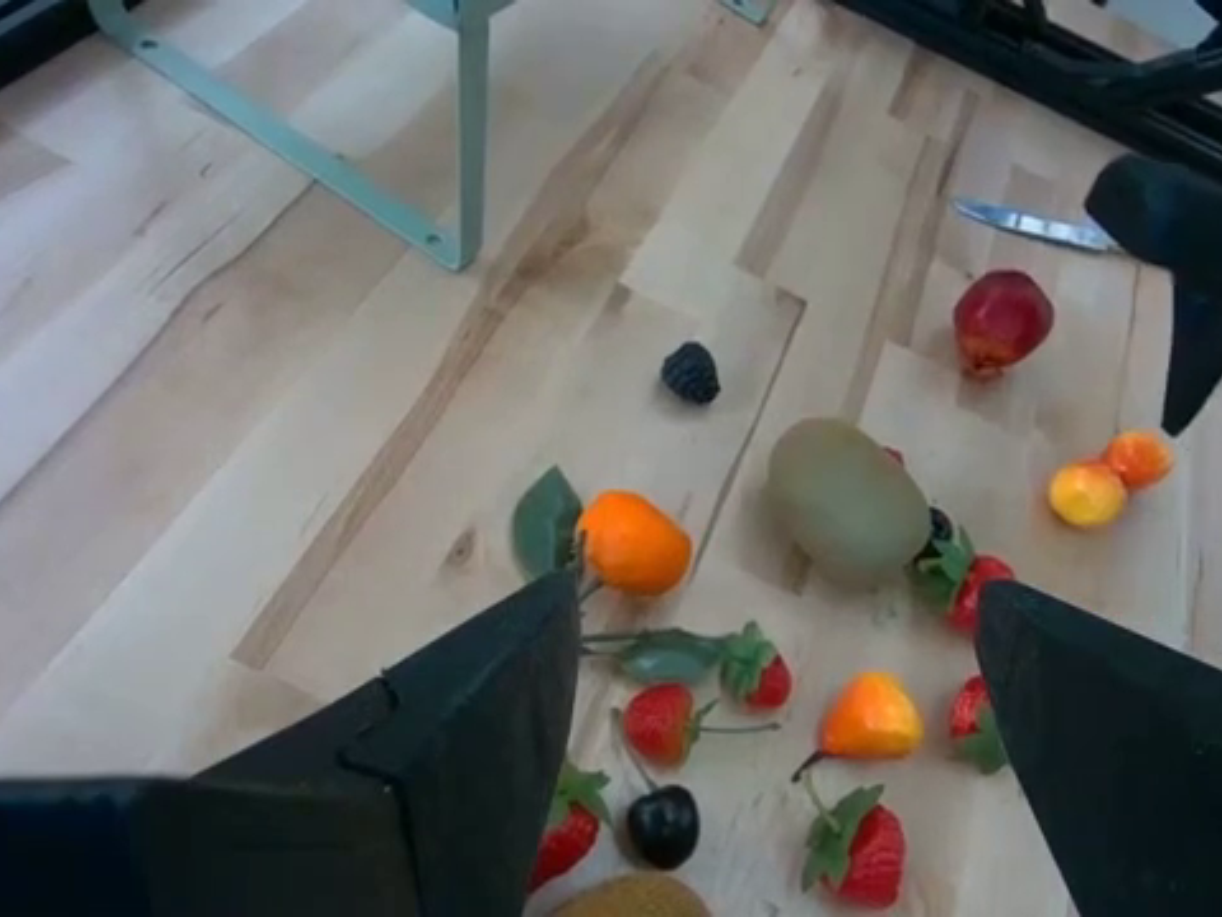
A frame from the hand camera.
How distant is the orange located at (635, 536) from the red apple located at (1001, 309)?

232 millimeters

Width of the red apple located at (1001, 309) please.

48 millimeters

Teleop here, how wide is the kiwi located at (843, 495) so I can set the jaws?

70 millimeters

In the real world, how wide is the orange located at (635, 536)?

42 millimeters

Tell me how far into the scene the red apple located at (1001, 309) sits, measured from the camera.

406 millimeters

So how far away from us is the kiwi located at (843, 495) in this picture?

320 millimeters

